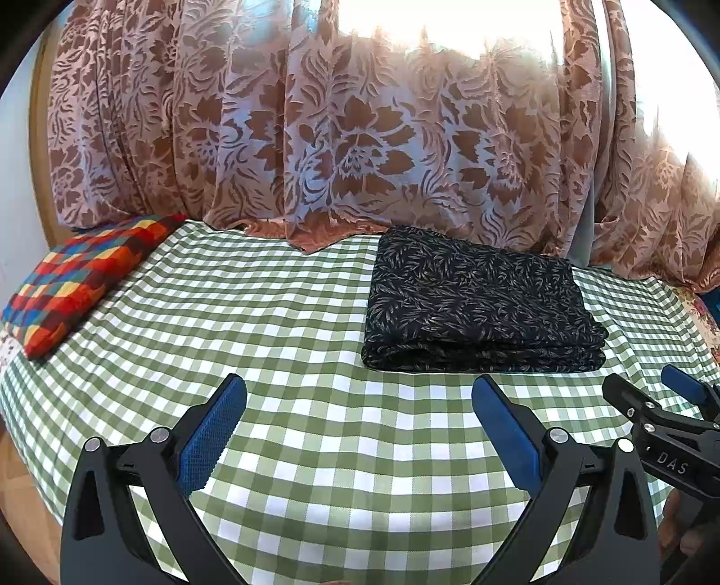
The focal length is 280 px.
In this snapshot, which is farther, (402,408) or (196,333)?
(196,333)

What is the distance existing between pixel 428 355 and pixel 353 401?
78mm

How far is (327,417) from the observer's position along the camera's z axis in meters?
0.21

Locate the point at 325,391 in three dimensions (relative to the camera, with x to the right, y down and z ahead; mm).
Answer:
(-30, 78, 231)

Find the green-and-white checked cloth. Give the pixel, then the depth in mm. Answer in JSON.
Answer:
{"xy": [269, 333], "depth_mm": 287}

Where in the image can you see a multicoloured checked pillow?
[76, 279]

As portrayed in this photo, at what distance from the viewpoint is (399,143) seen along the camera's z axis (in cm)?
39.9

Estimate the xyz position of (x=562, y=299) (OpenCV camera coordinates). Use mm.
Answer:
(270, -3, 301)

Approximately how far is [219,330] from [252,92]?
1.236 ft

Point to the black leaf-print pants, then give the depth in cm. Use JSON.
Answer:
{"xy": [481, 301], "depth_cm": 26.8}

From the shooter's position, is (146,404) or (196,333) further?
(196,333)

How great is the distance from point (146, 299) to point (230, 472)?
0.33m

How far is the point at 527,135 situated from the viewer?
342 millimetres

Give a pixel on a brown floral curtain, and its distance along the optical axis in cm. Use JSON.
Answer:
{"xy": [360, 134], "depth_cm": 41.3}

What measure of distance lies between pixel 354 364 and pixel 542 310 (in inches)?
9.15

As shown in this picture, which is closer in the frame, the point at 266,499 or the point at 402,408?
the point at 266,499

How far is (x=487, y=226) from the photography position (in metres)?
0.49

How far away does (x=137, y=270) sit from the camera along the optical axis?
0.40m

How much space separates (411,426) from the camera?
20.8cm

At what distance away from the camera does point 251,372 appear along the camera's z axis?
0.811 feet

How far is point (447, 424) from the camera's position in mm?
208
